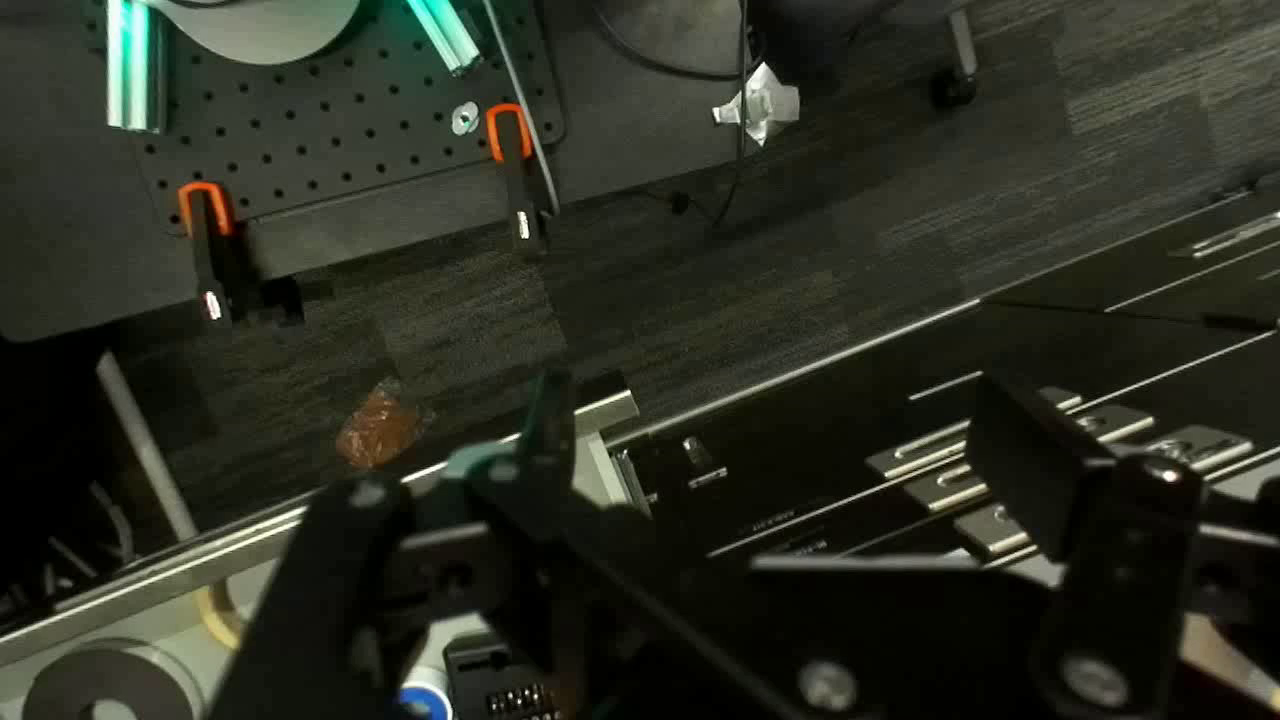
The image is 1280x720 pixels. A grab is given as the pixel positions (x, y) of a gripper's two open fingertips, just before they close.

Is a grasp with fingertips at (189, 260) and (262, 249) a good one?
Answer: Yes

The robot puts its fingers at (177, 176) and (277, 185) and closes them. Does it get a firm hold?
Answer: No

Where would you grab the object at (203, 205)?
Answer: [[178, 256], [277, 262]]

